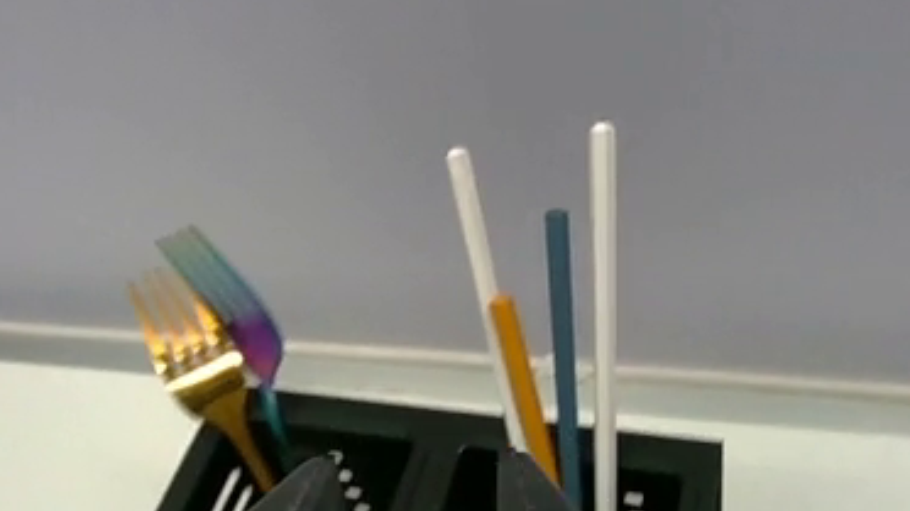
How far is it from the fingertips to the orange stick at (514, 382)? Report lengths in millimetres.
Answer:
approximately 159 mm
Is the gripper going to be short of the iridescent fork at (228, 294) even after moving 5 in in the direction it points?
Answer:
yes
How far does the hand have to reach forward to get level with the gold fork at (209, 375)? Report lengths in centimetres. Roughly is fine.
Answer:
approximately 14 cm
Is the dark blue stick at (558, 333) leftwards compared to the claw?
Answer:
no
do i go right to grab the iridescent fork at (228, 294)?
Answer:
no
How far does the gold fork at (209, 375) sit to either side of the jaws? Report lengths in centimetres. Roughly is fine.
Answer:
8 cm to the left
